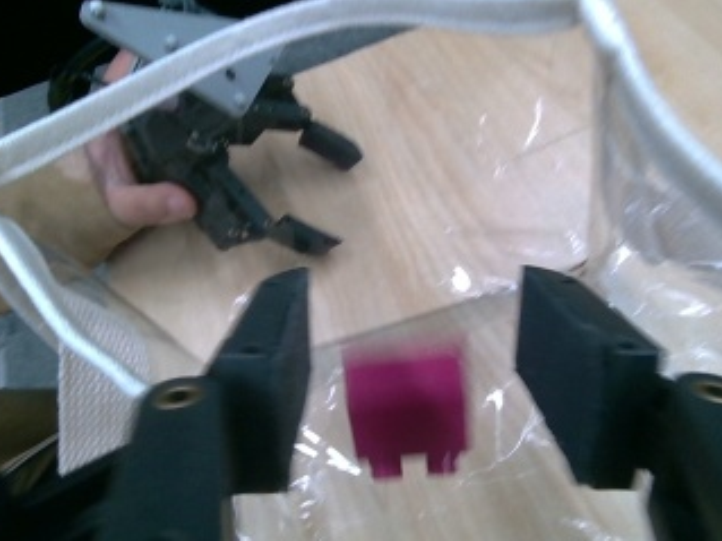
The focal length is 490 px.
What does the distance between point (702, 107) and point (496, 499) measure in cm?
28.9

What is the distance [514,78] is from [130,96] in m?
0.294

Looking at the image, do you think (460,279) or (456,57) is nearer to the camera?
(460,279)

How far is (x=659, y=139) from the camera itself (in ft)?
0.295

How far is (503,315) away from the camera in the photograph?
0.282m

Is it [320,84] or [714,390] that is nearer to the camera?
[714,390]

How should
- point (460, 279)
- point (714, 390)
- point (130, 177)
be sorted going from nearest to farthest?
point (714, 390) → point (130, 177) → point (460, 279)

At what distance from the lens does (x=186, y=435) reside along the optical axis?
0.061 meters

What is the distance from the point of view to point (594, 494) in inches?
9.24

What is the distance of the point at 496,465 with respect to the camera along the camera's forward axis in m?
0.247

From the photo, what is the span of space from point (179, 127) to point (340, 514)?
21.4 centimetres

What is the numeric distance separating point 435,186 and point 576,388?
25.9 cm

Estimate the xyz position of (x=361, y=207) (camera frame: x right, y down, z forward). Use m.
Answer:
(0.000, -0.043, 0.331)

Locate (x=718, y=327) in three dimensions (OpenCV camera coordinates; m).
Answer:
(0.194, 0.031, 0.260)

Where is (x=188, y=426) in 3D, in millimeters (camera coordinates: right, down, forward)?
(-22, 20, 63)

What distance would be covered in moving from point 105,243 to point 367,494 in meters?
0.212

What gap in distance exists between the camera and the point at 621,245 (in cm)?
29.0

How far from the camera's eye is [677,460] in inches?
2.54

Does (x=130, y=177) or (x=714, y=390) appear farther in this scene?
(x=130, y=177)

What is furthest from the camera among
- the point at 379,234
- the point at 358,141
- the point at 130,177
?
the point at 358,141

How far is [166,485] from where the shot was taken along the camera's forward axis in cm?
5.4

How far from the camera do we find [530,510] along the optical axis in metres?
0.236

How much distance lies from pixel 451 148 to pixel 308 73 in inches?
5.44
